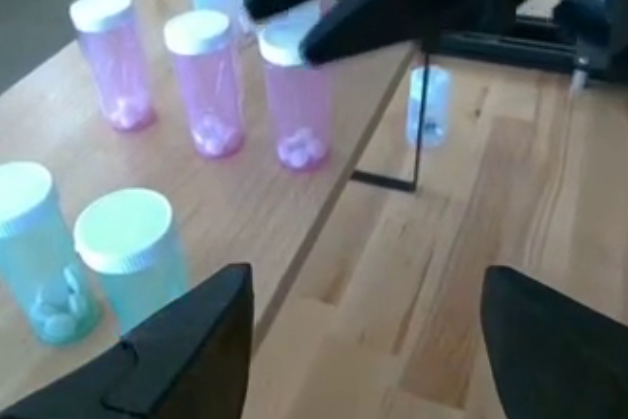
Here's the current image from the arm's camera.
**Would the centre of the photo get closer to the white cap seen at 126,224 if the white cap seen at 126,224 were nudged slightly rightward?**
Yes

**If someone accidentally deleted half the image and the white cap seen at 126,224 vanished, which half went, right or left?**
Left

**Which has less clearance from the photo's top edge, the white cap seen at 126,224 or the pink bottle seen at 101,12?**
The pink bottle

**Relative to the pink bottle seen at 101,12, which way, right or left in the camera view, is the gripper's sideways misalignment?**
Right

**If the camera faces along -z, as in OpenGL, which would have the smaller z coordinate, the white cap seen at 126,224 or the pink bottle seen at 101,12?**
The pink bottle

